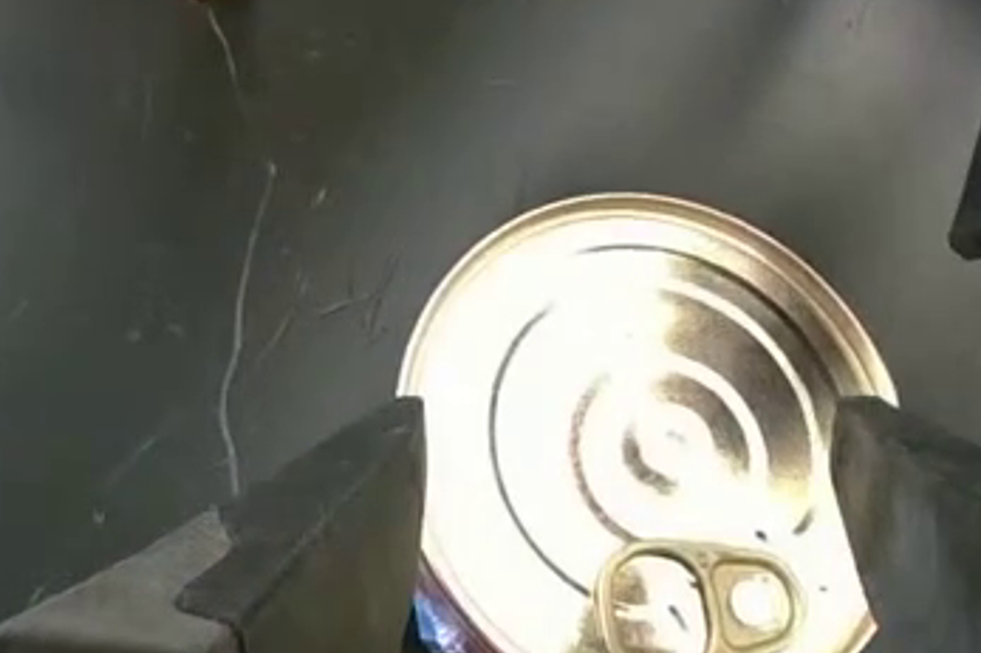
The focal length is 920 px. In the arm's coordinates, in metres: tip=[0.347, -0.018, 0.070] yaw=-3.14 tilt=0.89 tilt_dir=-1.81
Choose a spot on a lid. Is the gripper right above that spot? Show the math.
Lid: at (640, 351)
Spot straight below the gripper: (557, 504)
Error right in the picture ≈ 0.014 m
Error up in the picture ≈ 0.026 m
Picture right, in the arm's axes = (cos(yaw), sin(yaw)) = (cos(-3.14), sin(-3.14)) = (-1.000, -0.002)
Picture up, in the arm's axes = (-sin(yaw), cos(yaw)) = (0.002, -1.000)
Move = error right × picture right + error up × picture up = 0.014 × (-1.000, -0.002) + 0.026 × (0.002, -1.000) = (-0.014, -0.026) m
Goal = tip + move = (0.347, -0.018) + (-0.014, -0.026) = (0.333, -0.044) m
Distance to move = √((-0.014)² + (-0.026)²) = 0.030 m
Lined up (within 0.02 m)? 0.030 ≥ 0.02, so no
